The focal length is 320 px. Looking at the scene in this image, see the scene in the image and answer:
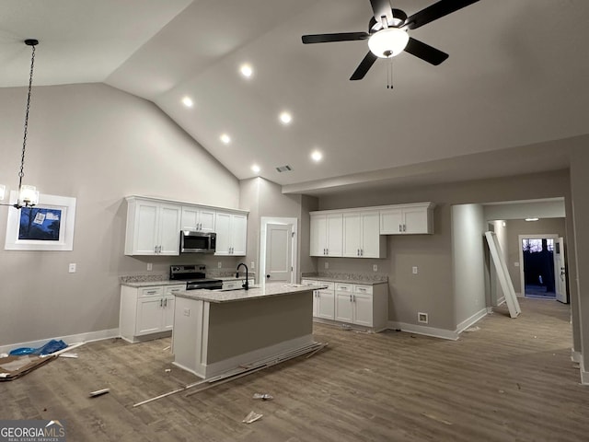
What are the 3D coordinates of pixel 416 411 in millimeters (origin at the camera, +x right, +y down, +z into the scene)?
(1123, 1750, 2979)

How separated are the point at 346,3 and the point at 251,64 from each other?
1.60 meters

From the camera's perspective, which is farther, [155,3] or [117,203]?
[117,203]

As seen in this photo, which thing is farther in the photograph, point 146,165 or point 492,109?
point 146,165

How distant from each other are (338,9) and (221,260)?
500 centimetres

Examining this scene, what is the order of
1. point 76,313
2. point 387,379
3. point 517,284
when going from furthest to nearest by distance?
point 517,284, point 76,313, point 387,379

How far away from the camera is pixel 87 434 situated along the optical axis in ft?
8.27

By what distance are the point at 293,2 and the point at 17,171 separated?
14.2ft

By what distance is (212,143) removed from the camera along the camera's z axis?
6.52 meters

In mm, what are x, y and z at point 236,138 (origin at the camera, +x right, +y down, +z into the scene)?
(-1079, -1546, 6070)

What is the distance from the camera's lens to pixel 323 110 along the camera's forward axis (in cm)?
474

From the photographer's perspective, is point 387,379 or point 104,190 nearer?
point 387,379

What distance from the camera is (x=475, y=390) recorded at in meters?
3.45

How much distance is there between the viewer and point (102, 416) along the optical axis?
9.12 feet

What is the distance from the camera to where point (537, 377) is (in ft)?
12.7

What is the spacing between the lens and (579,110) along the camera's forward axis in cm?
359

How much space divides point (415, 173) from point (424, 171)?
15 cm

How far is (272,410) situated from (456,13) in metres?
4.09

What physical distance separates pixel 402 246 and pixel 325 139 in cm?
261

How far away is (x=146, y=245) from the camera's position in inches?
215

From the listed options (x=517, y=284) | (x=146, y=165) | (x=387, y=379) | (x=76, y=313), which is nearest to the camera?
(x=387, y=379)

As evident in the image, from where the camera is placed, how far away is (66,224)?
4.93 m

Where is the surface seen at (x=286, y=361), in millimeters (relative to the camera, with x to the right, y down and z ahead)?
(-104, 1868, 4305)
